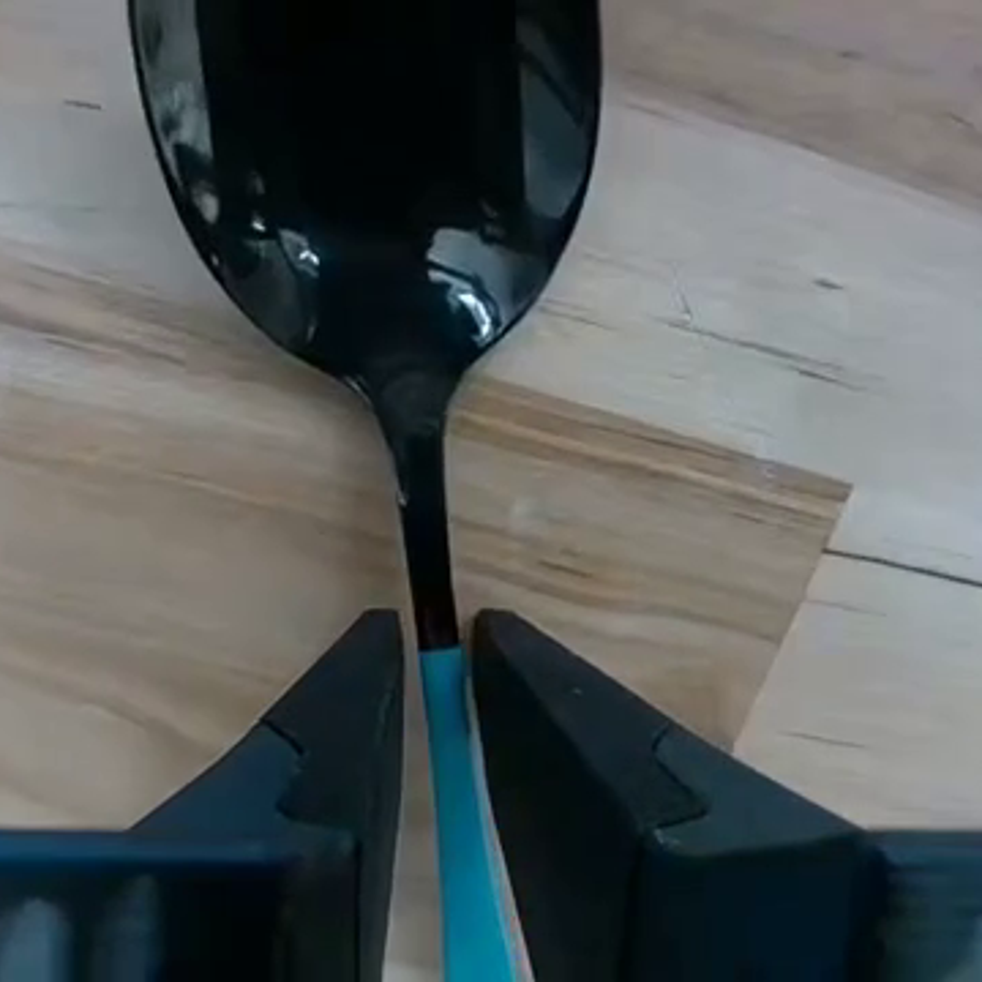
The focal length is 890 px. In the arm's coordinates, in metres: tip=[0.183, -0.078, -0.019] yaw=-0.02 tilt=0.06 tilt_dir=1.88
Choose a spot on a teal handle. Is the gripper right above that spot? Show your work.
Teal handle: pixel (475, 936)
Spot straight below the gripper: (451, 653)
Error right in the picture: about 0.003 m
Error up in the picture: about -0.038 m
Picture right, in the arm's axes = (cos(yaw), sin(yaw)) = (cos(-0.02), sin(-0.02)) = (1.000, -0.020)
Picture up, in the arm's axes = (-sin(yaw), cos(yaw)) = (0.020, 1.000)
Move = error right * picture right + error up * picture up = 0.003 * (1.000, -0.020) + (-0.038) * (0.020, 1.000) = (0.002, -0.038) m
Target = tip + move = (0.183, -0.078) + (0.002, -0.038) = (0.185, -0.116) m
Length of the move = sqrt(0.002^2 + (-0.038)^2) = 0.038 m
Lined up (within 0.02 m)? 0.038 >= 0.02, so no
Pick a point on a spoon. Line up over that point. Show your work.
Spoon: pixel (377, 124)
Spot straight below the gripper: (451, 653)
Error right in the picture: about -0.009 m
Error up in the picture: about 0.060 m
Picture right, in the arm's axes = (cos(yaw), sin(yaw)) = (cos(-0.02), sin(-0.02)) = (1.000, -0.020)
Picture up, in the arm's axes = (-sin(yaw), cos(yaw)) = (0.020, 1.000)
Move = error right * picture right + error up * picture up = -0.009 * (1.000, -0.020) + 0.060 * (0.020, 1.000) = (-0.008, 0.060) m
Target = tip + move = (0.183, -0.078) + (-0.008, 0.060) = (0.175, -0.018) m
Length of the move = sqrt((-0.008)^2 + 0.060^2) = 0.061 m
Lined up already (within 0.02 m)? 0.061 >= 0.02, so no
